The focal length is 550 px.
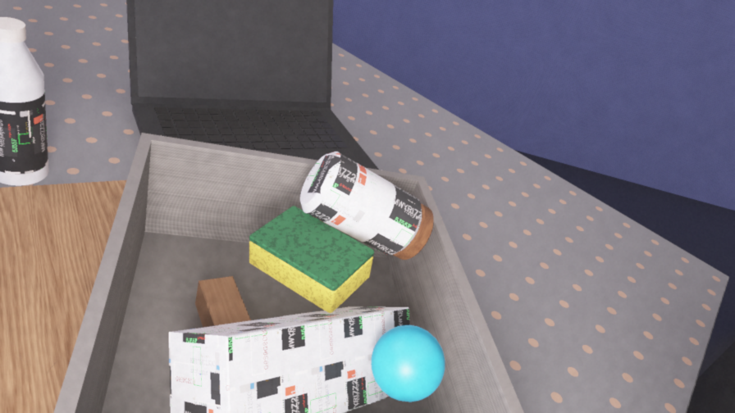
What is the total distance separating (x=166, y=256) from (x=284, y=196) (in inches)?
5.40

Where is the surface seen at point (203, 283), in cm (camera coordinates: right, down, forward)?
(-15.4, 7.2, 51.9)

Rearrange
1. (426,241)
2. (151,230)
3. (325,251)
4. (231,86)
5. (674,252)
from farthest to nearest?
1. (674,252)
2. (231,86)
3. (151,230)
4. (426,241)
5. (325,251)

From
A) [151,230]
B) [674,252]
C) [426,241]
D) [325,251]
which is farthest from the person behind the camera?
[674,252]

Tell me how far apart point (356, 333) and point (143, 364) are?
19.1 cm

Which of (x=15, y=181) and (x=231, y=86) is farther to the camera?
(x=231, y=86)

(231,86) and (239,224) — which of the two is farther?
(231,86)

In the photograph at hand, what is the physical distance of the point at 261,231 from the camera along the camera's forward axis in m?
0.491

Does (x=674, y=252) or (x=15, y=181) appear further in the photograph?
(x=674, y=252)

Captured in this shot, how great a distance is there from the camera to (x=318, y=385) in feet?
1.291

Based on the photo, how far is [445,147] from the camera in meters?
0.981

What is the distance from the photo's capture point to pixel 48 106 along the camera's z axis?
0.740m

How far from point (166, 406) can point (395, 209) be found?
257 mm

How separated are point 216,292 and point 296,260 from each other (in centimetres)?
9.9

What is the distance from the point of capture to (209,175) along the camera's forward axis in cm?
56.8

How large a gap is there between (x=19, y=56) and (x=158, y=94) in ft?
0.856

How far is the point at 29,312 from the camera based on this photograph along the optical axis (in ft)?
1.588

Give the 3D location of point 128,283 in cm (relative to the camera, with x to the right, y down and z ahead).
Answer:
(-21.5, 6.9, 49.8)

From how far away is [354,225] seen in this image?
1.678 ft

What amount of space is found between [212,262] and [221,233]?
4.0 cm

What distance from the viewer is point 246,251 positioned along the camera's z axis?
618 millimetres

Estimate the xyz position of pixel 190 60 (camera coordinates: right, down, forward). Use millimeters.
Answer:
(-259, -215, 812)

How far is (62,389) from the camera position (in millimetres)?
314
